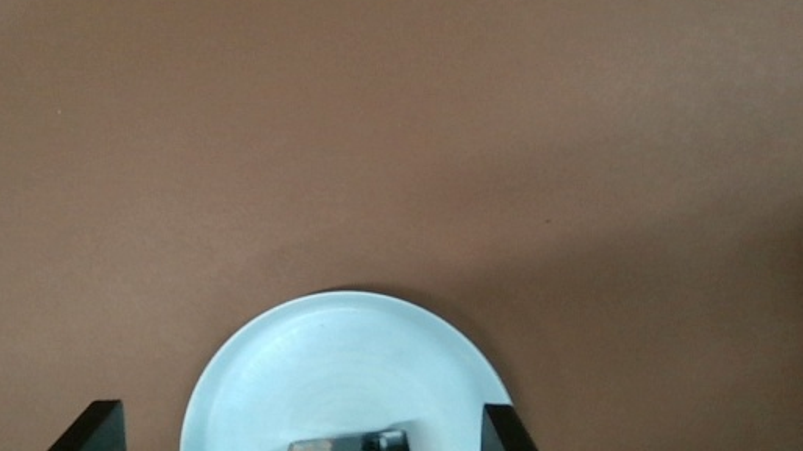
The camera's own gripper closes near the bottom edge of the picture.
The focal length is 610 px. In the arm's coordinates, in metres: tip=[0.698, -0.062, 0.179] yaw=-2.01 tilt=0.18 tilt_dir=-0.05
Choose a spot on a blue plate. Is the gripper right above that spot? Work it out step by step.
Blue plate: pixel (333, 364)
Where the gripper would land: (345, 343)
Offset right in the picture ≈ -0.007 m
Offset up in the picture ≈ -0.011 m
Picture right, in the arm's axes = (cos(yaw), sin(yaw)) = (cos(-2.01), sin(-2.01)) = (-0.425, -0.905)
Picture up, in the arm's axes = (-sin(yaw), cos(yaw)) = (0.905, -0.425)
Move = offset right × picture right + offset up × picture up = -0.007 × (-0.425, -0.905) + (-0.011) × (0.905, -0.425) = (-0.007, 0.011) m
Target = tip + move = (0.698, -0.062) + (-0.007, 0.011) = (0.691, -0.051) m
Length of the move = √((-0.007)² + 0.011²) = 0.013 m
Lined up (within 0.02 m)? 0.013 < 0.02, so yes
